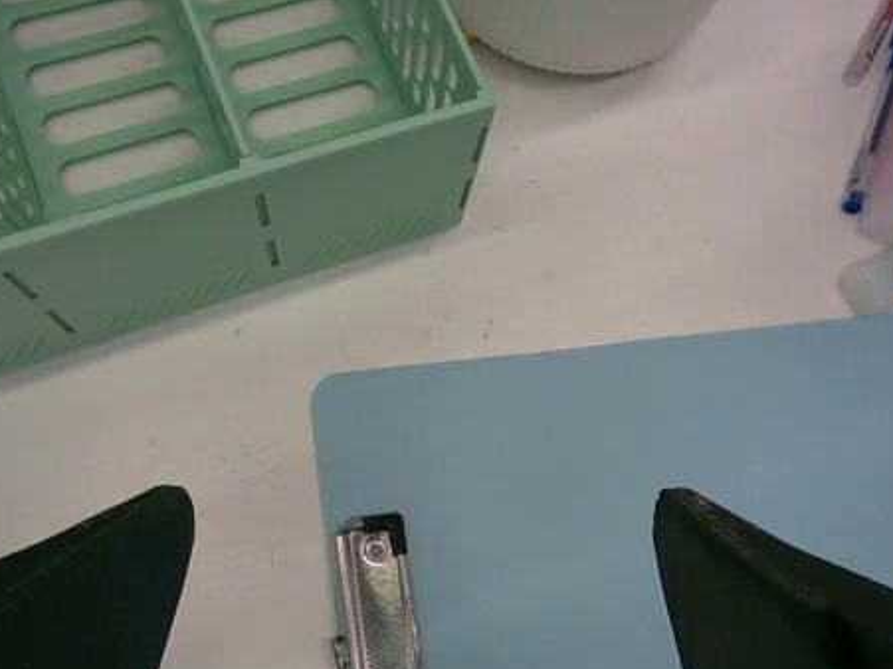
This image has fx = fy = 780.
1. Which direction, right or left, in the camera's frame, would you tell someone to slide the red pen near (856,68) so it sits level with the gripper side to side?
Left
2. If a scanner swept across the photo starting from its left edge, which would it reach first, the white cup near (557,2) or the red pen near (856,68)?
The white cup
